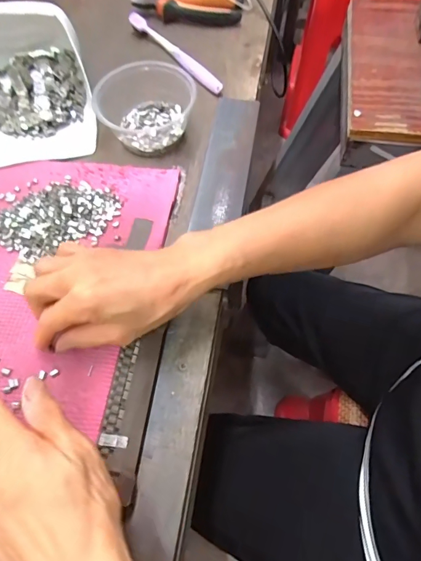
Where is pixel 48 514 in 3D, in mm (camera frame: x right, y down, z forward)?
(-90, 130, 226)

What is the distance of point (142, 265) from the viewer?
303 millimetres

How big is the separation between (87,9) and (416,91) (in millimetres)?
477

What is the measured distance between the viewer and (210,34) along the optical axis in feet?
1.792

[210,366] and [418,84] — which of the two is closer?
[210,366]

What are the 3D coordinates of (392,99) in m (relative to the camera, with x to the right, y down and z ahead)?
(0.237, -0.236, 0.529)

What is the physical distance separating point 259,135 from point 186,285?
1.284m

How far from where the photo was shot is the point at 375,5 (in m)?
0.622

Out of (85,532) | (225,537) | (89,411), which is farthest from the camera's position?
(225,537)

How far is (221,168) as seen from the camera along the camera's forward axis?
0.437 m

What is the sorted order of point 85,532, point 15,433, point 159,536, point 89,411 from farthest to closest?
point 89,411, point 159,536, point 15,433, point 85,532

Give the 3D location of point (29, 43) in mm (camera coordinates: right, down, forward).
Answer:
(-218, -285, 487)

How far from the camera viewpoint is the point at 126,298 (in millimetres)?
286

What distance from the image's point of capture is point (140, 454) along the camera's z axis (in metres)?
0.304

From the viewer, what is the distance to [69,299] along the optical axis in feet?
0.925

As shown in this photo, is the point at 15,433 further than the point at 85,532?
Yes

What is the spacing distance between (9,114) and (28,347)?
28.1cm

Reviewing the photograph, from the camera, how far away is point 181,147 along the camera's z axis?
45.7cm

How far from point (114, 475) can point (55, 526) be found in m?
0.070

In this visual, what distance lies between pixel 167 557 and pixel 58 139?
1.388 ft

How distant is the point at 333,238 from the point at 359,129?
0.265 m

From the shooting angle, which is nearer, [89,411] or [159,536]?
[159,536]

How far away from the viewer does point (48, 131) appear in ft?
1.518
